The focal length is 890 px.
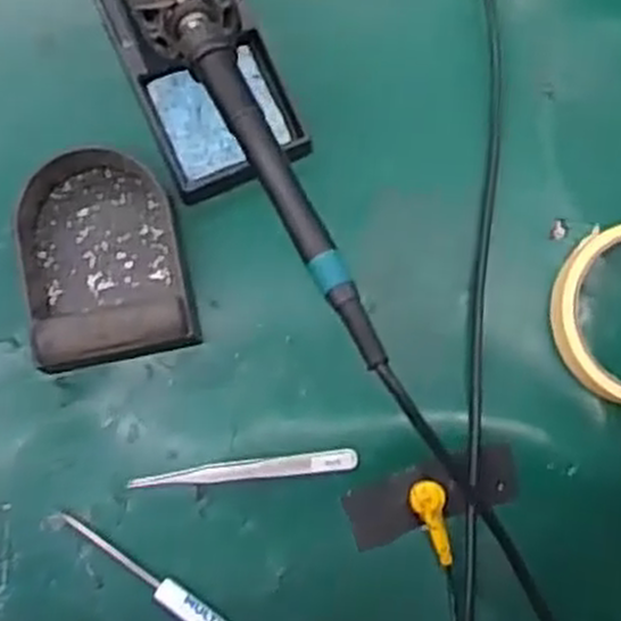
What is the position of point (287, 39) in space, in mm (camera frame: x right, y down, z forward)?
(-13, -156, 510)

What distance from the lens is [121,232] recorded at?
17.27 inches

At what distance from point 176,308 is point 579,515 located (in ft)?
0.720

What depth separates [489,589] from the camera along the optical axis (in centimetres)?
42.7

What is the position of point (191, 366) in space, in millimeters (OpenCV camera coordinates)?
(-58, 28, 440)

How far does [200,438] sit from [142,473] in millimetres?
32

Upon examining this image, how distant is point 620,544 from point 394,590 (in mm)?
113

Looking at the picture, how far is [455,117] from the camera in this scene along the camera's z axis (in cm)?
48.2

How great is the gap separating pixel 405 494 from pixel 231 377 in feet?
0.334

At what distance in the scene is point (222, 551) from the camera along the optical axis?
0.430m

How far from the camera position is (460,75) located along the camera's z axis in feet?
1.565

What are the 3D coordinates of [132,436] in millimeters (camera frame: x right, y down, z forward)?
(-86, 61, 434)

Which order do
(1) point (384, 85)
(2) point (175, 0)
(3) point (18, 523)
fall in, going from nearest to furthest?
1. (2) point (175, 0)
2. (3) point (18, 523)
3. (1) point (384, 85)

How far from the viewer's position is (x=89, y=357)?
1.328 ft

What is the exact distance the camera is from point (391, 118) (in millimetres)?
499

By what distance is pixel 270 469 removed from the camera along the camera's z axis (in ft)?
1.395

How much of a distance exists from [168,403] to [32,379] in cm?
6.6

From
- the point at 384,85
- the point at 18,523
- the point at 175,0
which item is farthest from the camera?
the point at 384,85

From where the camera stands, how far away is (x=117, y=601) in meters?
0.427

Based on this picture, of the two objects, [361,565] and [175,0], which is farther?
[361,565]

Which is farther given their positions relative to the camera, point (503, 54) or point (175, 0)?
point (503, 54)

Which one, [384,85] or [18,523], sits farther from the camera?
[384,85]

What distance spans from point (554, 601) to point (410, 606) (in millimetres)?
70
